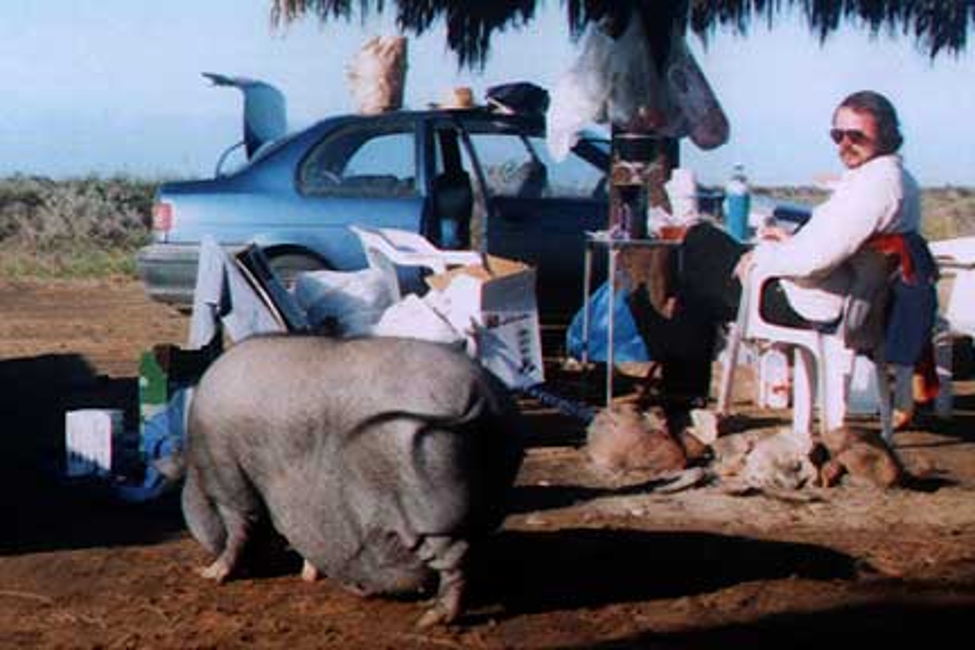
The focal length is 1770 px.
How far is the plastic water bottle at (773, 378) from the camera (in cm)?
968.8
